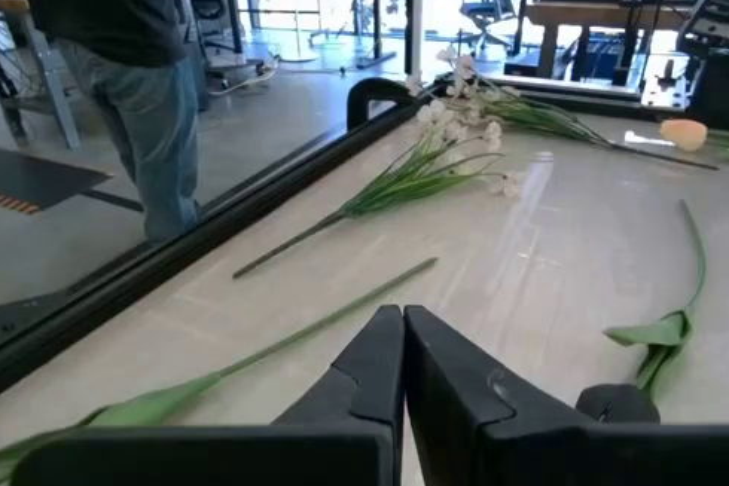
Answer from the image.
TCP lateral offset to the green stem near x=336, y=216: Left: 2.8 cm.
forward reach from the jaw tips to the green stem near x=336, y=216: 31.4 cm.
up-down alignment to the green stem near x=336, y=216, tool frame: Down: 6.5 cm.
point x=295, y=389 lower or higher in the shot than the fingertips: Lower.
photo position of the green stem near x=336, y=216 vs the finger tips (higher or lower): Higher.
